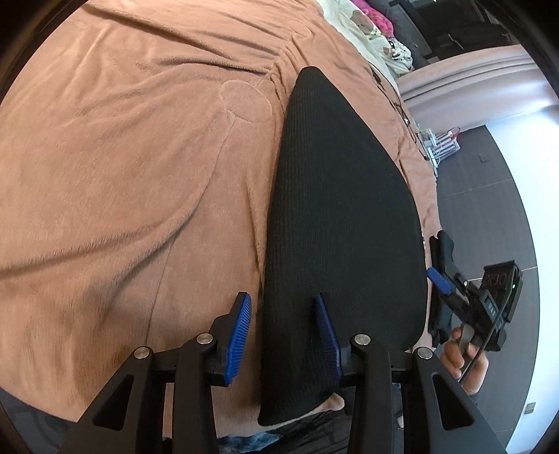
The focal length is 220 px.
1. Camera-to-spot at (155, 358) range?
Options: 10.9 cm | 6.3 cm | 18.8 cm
6.3 cm
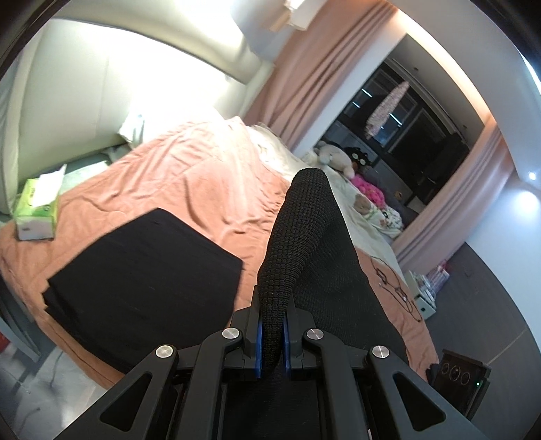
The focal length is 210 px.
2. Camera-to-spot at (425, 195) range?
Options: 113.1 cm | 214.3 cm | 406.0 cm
214.3 cm
